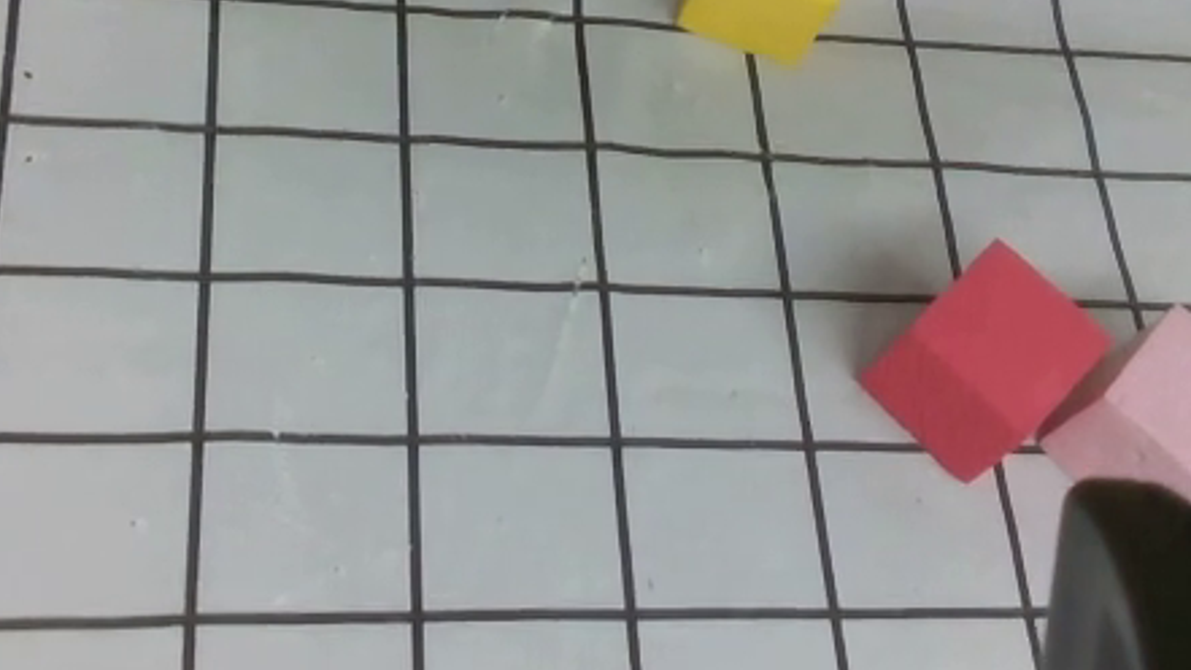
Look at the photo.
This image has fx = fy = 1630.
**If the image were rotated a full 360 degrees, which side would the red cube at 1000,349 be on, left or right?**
right

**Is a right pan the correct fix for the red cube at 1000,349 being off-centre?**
yes

